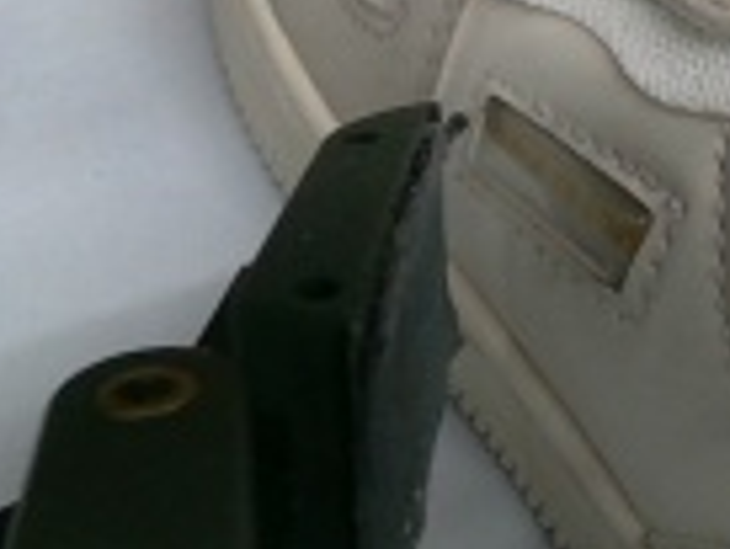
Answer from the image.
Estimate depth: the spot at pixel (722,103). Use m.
0.087 m
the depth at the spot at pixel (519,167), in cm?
10.3 cm
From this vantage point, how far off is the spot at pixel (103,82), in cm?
15.9 cm
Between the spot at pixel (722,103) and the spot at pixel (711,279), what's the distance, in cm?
1.4 cm
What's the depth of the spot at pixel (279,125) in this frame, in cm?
14.8 cm
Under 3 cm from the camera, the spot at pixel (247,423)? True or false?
false
